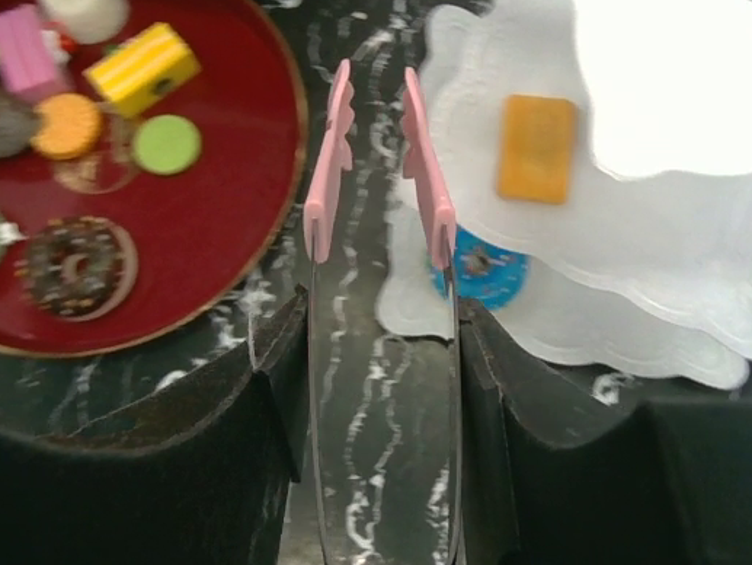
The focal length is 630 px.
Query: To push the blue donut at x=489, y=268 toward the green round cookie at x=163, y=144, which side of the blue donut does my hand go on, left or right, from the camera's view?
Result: right
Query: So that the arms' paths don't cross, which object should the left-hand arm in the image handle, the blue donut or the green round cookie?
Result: the green round cookie
